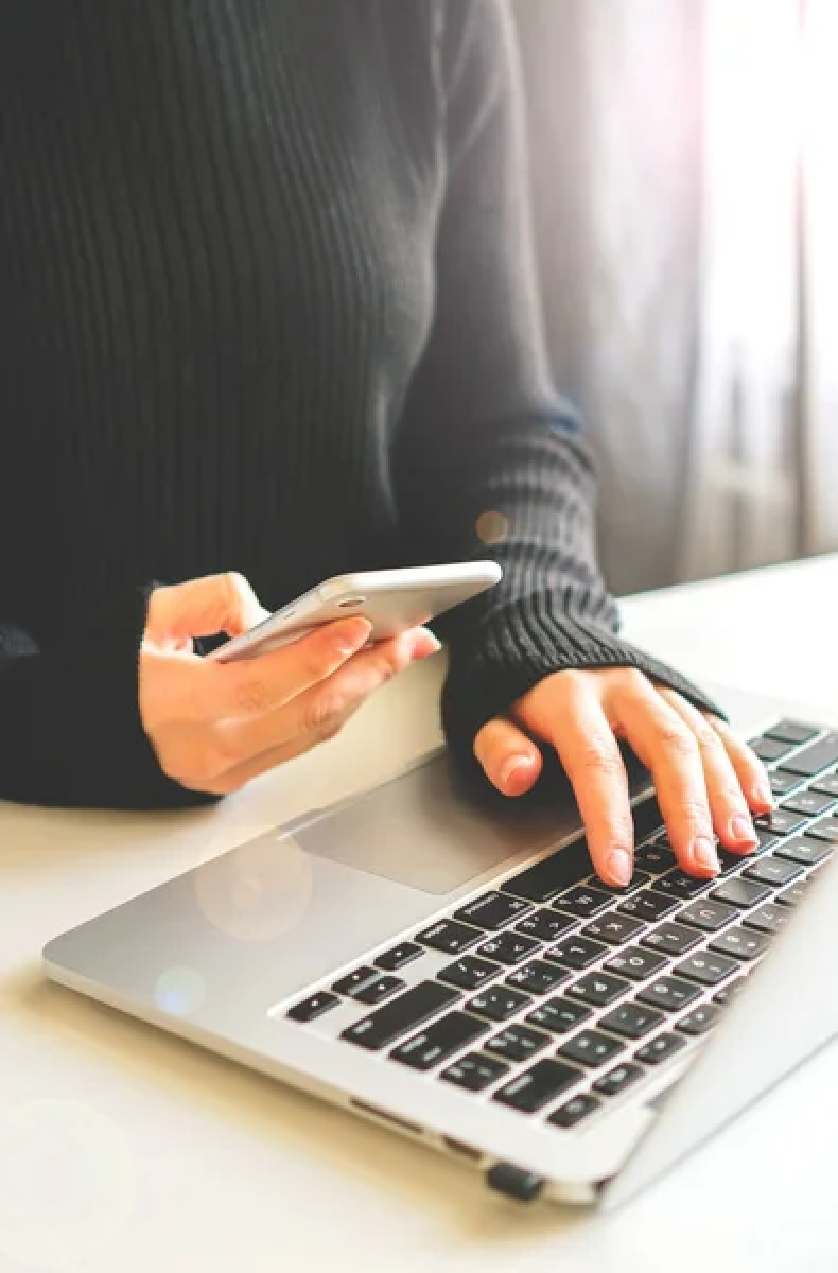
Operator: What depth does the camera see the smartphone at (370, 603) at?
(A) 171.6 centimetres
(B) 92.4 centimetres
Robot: B
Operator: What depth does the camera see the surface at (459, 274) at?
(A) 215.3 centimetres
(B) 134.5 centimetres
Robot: B
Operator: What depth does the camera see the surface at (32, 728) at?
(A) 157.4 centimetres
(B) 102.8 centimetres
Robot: B
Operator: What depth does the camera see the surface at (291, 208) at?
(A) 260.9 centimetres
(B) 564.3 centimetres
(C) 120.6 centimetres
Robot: C
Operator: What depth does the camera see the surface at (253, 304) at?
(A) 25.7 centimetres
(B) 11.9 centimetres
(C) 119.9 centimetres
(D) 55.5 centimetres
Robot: C
